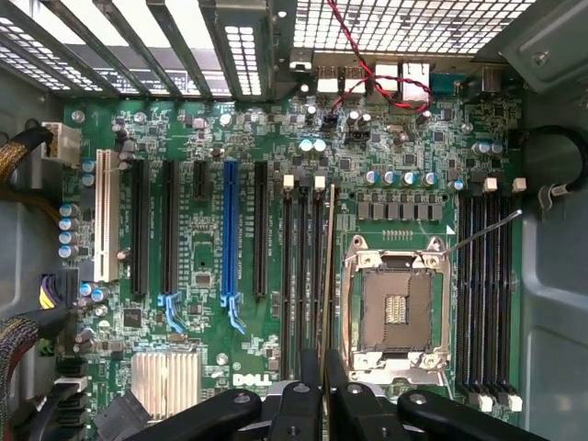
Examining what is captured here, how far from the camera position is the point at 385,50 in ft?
0.713

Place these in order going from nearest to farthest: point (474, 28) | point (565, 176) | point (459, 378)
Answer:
point (474, 28)
point (565, 176)
point (459, 378)

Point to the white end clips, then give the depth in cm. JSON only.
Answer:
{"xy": [319, 182], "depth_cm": 23.5}

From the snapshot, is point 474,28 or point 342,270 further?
point 342,270

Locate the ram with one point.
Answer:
(328, 277)

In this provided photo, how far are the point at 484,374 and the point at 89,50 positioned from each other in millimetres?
319

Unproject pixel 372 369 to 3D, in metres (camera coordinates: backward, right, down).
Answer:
(-0.247, 0.054, 0.100)

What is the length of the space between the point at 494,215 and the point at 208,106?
0.707 ft

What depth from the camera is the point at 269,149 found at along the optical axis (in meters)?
0.252

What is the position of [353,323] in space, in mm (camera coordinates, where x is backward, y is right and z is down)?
(-253, 42, 69)

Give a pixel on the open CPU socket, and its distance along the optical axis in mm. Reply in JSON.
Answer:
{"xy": [395, 308], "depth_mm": 255}

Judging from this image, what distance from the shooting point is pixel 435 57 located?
8.72 inches

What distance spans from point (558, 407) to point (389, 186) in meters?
0.176

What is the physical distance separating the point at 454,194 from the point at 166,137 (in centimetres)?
20.6

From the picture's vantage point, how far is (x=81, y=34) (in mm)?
165

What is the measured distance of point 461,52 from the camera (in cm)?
21.7

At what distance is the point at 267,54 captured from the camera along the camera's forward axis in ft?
0.602

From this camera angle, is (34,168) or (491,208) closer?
(34,168)

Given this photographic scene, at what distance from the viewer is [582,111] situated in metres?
0.209

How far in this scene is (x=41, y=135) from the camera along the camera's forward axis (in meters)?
0.195
